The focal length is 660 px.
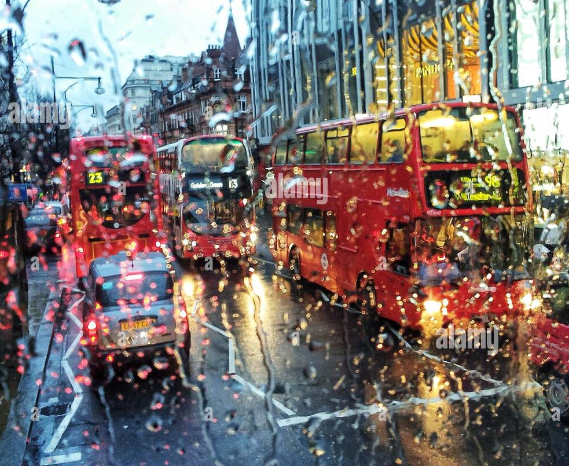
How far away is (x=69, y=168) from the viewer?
17.3 m

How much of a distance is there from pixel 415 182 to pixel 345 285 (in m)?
3.51

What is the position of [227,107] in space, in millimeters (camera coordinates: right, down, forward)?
(-4449, -9718, 51076)

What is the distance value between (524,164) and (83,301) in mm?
9128

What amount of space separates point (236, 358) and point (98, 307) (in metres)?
2.03

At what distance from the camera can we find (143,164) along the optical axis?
17483mm

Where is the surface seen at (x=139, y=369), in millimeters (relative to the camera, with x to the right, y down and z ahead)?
(-1874, 1761, 8591)

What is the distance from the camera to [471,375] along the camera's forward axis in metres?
8.02

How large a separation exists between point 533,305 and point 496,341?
0.75m

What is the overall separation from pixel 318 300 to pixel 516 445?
25.3ft

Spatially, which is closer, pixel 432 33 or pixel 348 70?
pixel 432 33

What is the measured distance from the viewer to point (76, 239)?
17.4 meters

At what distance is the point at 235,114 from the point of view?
168 ft

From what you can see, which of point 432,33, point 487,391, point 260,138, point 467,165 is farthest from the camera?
point 260,138

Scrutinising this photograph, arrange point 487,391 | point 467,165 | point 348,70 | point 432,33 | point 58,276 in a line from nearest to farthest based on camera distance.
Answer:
1. point 487,391
2. point 467,165
3. point 58,276
4. point 432,33
5. point 348,70

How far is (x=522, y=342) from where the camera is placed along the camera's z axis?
9.48m

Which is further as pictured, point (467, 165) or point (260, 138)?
point (260, 138)

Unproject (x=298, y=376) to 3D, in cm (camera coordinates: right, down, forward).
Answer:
(18, 180, 833)

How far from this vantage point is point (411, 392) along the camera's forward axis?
753 cm

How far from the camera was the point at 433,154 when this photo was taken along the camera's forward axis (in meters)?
9.57

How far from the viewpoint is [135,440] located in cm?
643

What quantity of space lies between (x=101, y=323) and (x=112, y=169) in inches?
379
